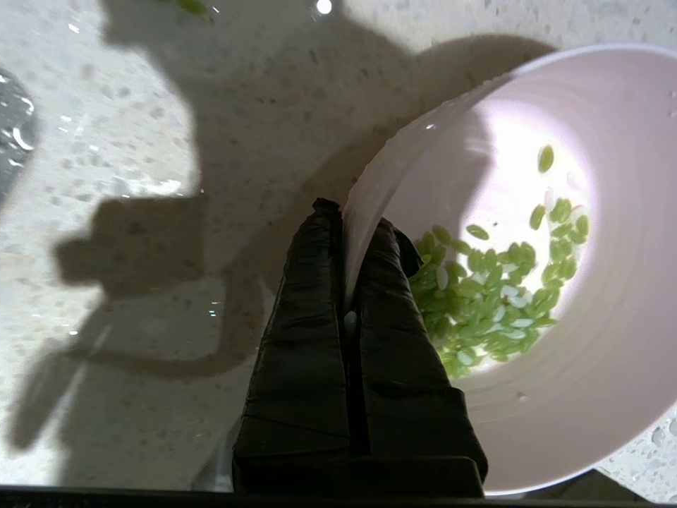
Operator: Can you tell if point column 223, row 133 is more than 20 centimetres away from the camera? (yes/no)
Robot: No.
Operator: What distance separates point column 599, row 228 from the camera? In cm, please.
Robot: 17.8 centimetres.
Operator: Straight-line distance, point column 182, row 22 to point column 223, row 133? In cm, please.
Robot: 3.4 centimetres.
Operator: Where along the depth axis is point column 530, row 89, counting from the camera? In cm, please.
Robot: 14.7 centimetres.
Operator: Estimate the camera's range to point column 647, row 102. In cm, please.
Robot: 13.8 centimetres.
Operator: Distance of point column 504, row 300 from the lens? In cm, please.
Robot: 17.3 centimetres.
